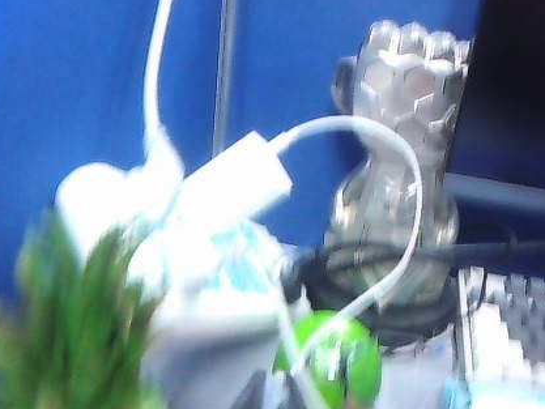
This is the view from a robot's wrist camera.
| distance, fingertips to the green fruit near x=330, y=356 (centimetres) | 34.6 |
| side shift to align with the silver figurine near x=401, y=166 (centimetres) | right 6.6 |
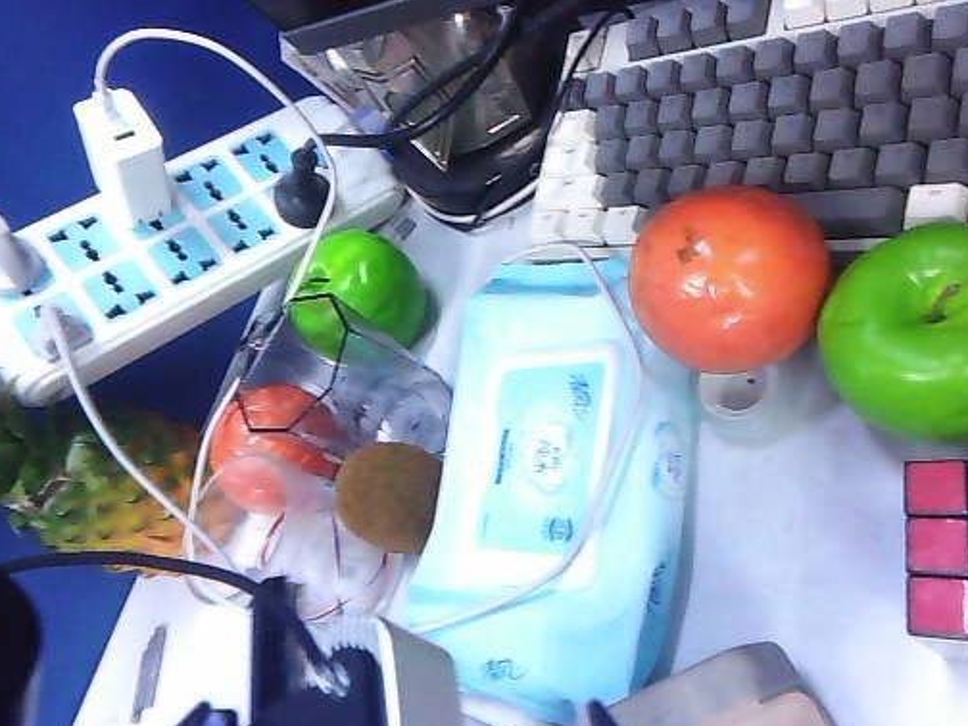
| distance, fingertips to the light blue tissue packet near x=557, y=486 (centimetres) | 29.8 |
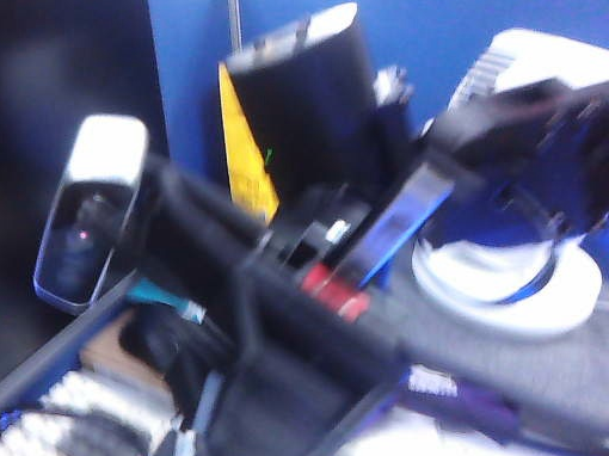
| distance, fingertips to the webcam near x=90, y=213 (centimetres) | 10.3 |
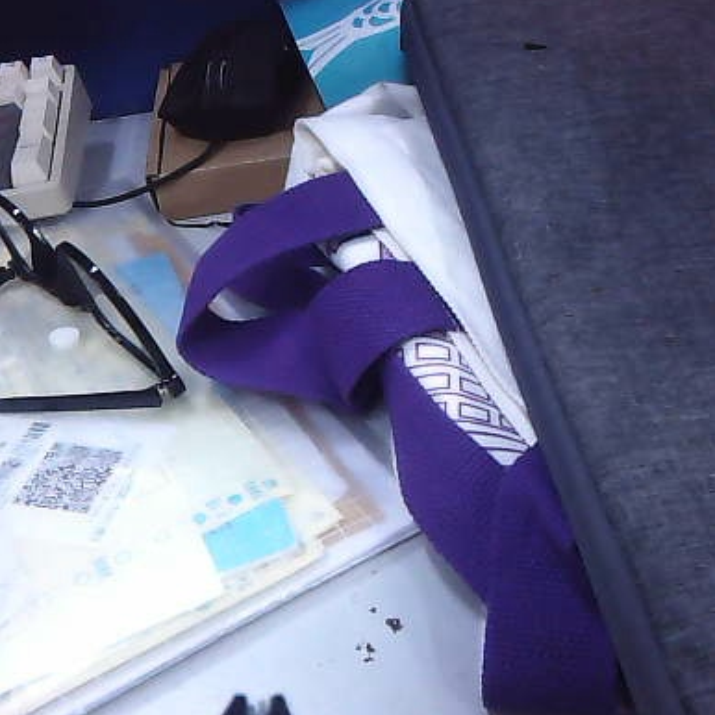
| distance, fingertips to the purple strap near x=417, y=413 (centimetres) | 16.7 |
